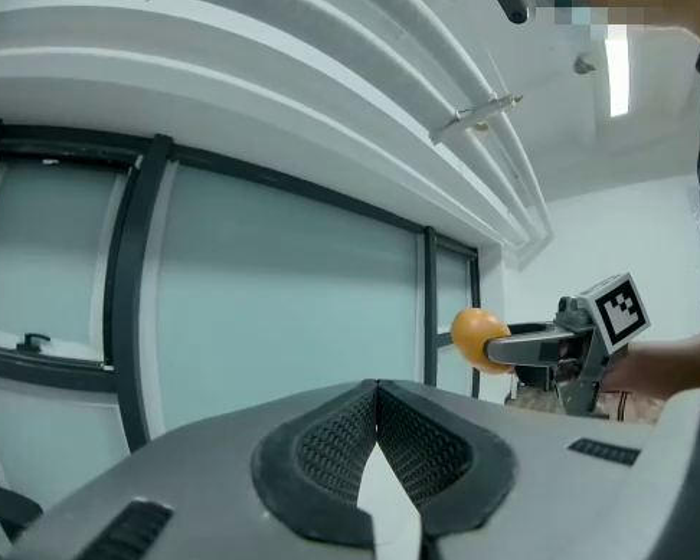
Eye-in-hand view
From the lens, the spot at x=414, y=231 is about 1.6 m away.
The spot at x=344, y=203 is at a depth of 1.2 m.
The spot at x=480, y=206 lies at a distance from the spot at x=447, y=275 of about 0.7 m.
